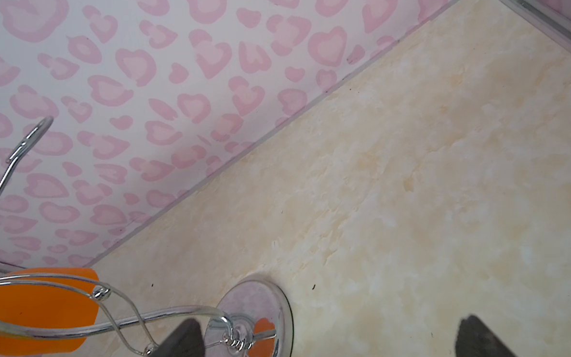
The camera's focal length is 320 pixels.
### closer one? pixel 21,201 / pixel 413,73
pixel 413,73

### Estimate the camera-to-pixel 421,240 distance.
approx. 0.369 m

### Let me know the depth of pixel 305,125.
approx. 0.591 m

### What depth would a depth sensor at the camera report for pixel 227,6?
approx. 0.499 m

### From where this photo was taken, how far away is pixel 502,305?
approx. 0.294 m

